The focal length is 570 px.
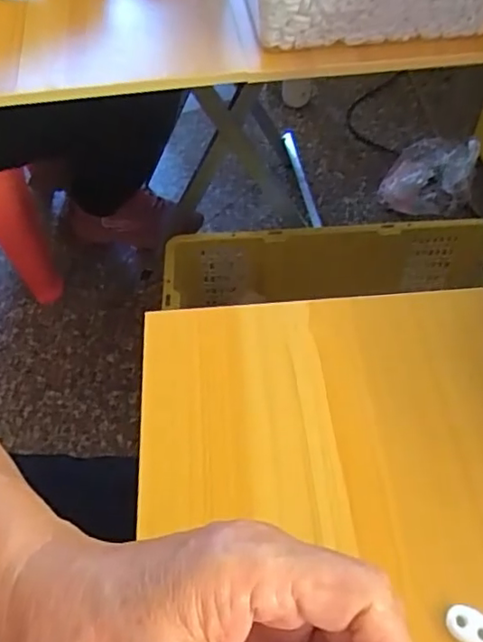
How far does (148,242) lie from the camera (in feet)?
3.482

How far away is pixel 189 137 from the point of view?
1294 millimetres

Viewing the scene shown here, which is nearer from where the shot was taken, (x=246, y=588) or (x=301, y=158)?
(x=246, y=588)

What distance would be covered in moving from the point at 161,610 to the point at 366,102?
1.310 m

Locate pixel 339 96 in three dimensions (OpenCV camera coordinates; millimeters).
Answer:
(230, -528, 1279)

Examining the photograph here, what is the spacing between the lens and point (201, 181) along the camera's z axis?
0.956 meters

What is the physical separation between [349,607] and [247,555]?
0.110 feet

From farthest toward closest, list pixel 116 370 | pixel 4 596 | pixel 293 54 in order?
pixel 116 370, pixel 293 54, pixel 4 596

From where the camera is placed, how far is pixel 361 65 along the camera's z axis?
551 millimetres

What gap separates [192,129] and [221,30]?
738mm

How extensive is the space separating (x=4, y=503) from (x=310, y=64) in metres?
0.485

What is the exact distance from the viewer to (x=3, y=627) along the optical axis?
0.203 metres

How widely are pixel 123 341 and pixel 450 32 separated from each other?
689mm

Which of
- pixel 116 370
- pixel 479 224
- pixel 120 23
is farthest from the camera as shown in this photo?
pixel 116 370

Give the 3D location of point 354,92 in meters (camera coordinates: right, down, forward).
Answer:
(0.263, -0.534, 1.271)

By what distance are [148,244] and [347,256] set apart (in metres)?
0.415

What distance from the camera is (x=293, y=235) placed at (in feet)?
2.604

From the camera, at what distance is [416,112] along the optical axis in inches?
51.22

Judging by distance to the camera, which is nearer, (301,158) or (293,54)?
(293,54)

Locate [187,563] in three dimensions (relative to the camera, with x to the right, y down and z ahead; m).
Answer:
(-0.017, 0.076, 0.189)

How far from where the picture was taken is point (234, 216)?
1.146 meters

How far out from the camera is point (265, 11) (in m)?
0.514

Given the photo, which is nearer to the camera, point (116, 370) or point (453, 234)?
point (453, 234)
